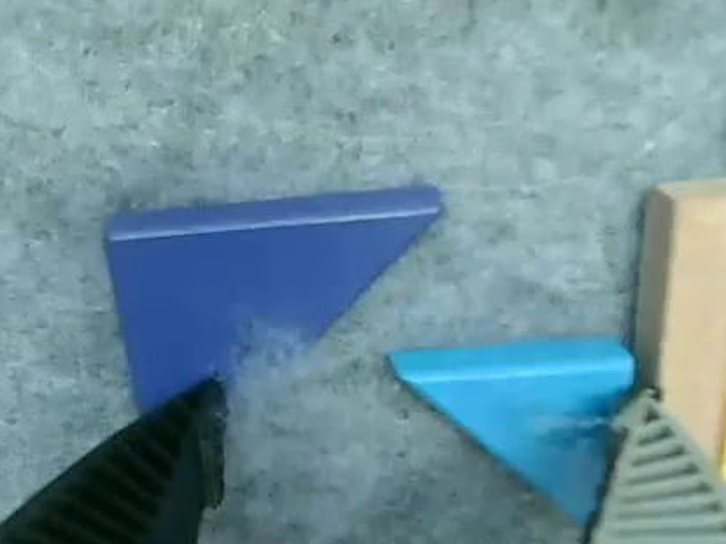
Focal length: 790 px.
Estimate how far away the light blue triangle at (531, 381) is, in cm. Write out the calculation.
True size ≈ 2.0 cm
Endpoints: (481, 444), (566, 339)
Apparent size = √((566 − 481)² + (444 − 339)²) = 135 px
Depth = focal length × true size / apparent size = 790 × 2.0 / 135 = 11.7 cm
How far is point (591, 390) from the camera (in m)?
0.116
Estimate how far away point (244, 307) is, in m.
0.118
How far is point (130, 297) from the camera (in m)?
0.117
